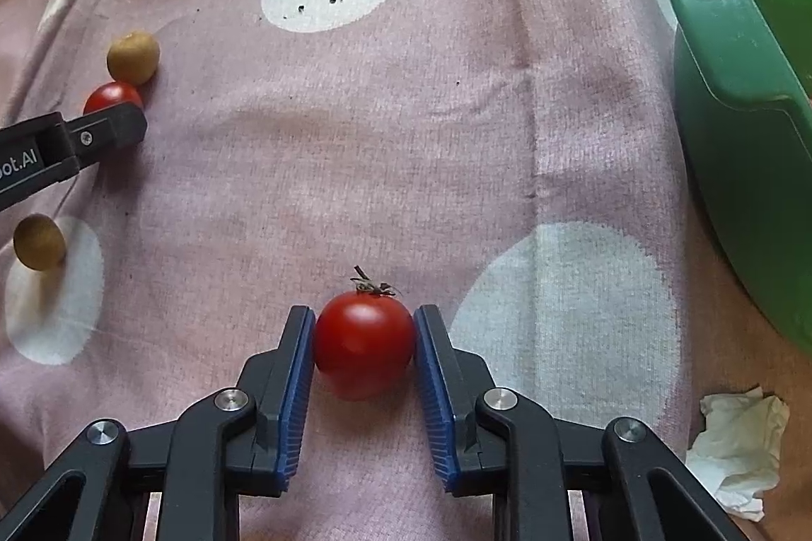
When handing tools across in bottom-to-top image order, which of the fruit at <133, 57> or the cherry tomato at <365, 332> passes over first?
the cherry tomato
Which way in the image should the fruit at <133, 57> be dragged so it ends up nearer the cherry tomato at <365, 332>, left or right?
right
Which way should the fruit at <133, 57> slide to reach the nearer side edge of the photo, right or left?
left
Suppose the photo is turned upside down. Does the fruit at <133, 57> end up nearer the bottom than the cherry tomato at <365, 332>?
yes
If a photographer sorted just the fruit at <133, 57> and the cherry tomato at <365, 332> into near and far layers, would the fruit at <133, 57> go in the foreground or the background?
the background
